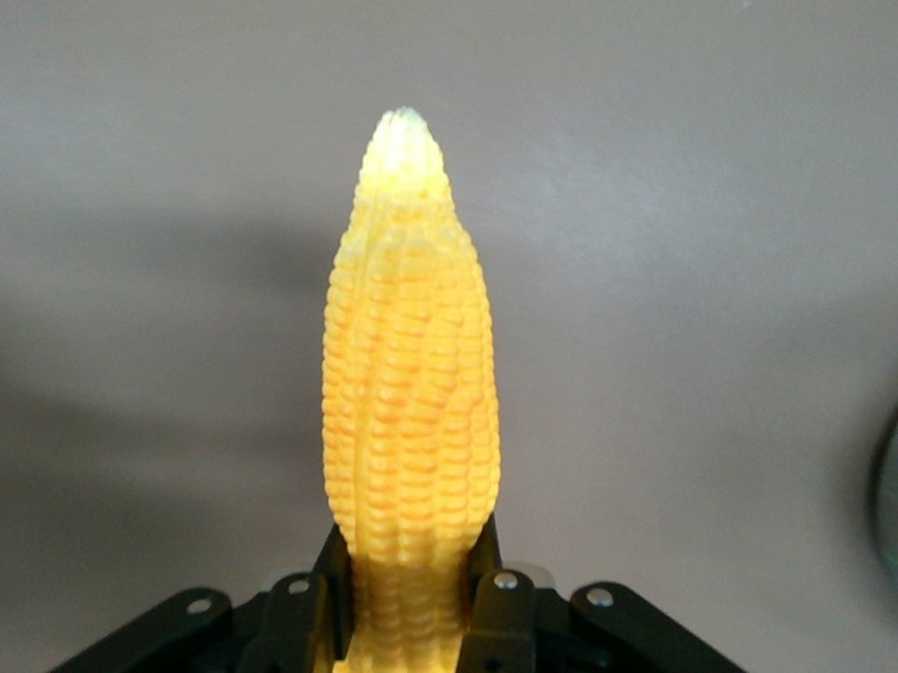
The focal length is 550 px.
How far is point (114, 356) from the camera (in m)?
0.31
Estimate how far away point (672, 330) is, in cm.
30.5
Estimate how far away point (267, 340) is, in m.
0.31
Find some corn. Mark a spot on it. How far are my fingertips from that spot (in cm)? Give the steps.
Where the fingertips would meet: at (416, 536), depth ~ 16.4 cm
Corn: at (410, 407), depth ~ 11.5 cm
Ahead = object depth - fingertip depth = 11.5 - 16.4 = -4.9 cm
Right of the fingertips ~ 0.2 cm
Down from the fingertips ~ -4.5 cm
Distance = sqrt(ahead**2 + right**2 + down**2) = sqrt((-4.9)**2 + 0.2**2 + (-4.5)**2) = 6.7 cm
